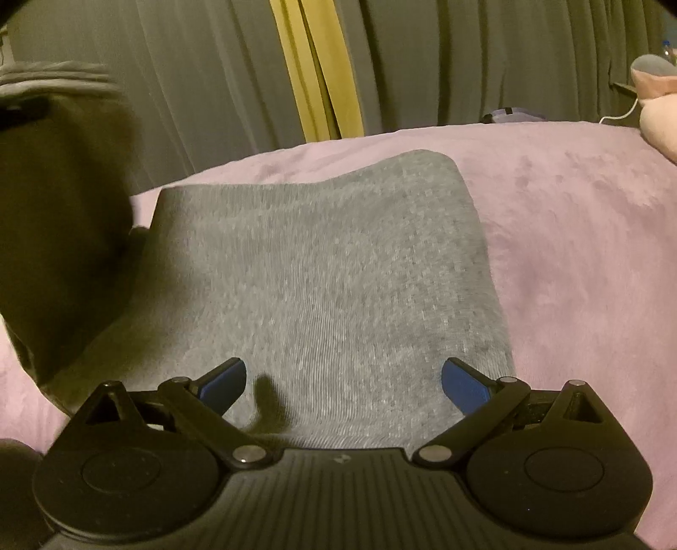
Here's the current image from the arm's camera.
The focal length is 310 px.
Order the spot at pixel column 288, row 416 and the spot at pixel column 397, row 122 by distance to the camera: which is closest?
The spot at pixel column 288, row 416

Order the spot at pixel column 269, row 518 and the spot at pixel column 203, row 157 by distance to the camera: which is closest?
The spot at pixel column 269, row 518

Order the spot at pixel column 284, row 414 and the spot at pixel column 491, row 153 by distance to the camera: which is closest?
The spot at pixel column 284, row 414

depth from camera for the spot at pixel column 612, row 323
15.0cm

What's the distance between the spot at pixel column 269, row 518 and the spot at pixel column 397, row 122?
132.3cm

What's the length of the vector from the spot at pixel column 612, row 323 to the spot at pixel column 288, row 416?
21.4cm

